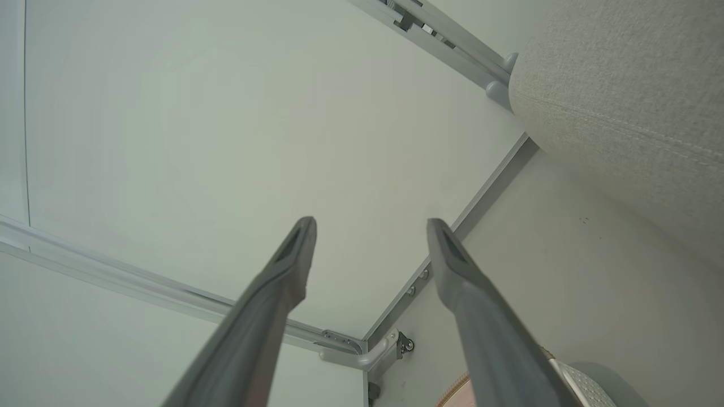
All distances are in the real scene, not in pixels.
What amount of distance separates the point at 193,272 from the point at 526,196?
0.974 m

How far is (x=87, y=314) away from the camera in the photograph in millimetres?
649

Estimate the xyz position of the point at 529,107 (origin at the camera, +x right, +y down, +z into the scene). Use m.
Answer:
(0.210, -0.120, 0.345)

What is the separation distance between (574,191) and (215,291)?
1.020 meters

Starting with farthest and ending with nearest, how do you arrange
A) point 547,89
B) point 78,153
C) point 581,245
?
point 78,153
point 581,245
point 547,89

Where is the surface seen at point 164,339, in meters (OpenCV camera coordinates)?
(-0.504, 0.350, 0.691)

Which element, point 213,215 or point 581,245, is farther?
point 213,215

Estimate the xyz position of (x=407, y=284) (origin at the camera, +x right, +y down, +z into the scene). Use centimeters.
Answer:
(14.7, 26.6, 90.0)

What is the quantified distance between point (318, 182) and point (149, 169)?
1.416 ft

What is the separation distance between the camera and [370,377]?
94.3 cm

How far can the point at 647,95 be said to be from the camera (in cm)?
19.0

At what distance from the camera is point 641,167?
0.672 ft

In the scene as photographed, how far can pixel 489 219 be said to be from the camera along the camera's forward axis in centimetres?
77.1

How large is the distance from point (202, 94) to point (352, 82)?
34.3 cm

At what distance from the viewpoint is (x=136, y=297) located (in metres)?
0.740

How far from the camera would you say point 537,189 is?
2.168 feet

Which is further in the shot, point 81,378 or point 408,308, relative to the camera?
point 408,308

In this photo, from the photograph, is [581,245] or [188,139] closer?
[581,245]

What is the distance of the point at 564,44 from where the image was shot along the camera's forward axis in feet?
0.919

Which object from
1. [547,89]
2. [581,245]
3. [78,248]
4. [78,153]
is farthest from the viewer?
[78,248]

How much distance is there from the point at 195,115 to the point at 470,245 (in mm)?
791

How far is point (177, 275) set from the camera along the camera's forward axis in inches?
33.71

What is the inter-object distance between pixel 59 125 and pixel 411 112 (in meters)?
0.835
